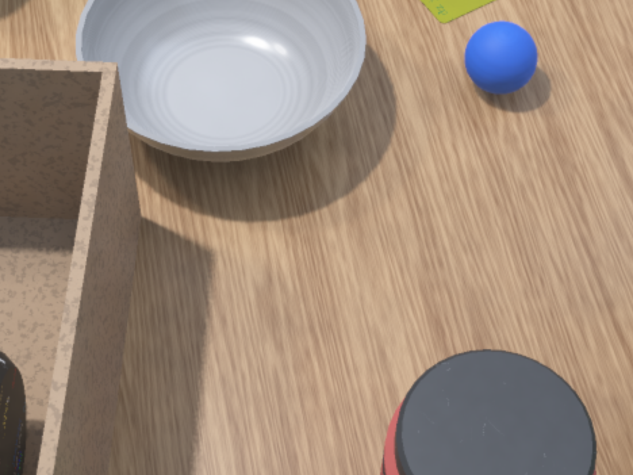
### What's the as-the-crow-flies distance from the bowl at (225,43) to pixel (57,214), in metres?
0.143 m

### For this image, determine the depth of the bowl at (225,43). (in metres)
0.733 m

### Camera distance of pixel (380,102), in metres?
0.718 m

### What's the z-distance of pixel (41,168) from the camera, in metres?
0.631 m

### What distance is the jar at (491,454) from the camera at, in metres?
0.489 m

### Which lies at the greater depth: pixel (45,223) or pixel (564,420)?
pixel (45,223)

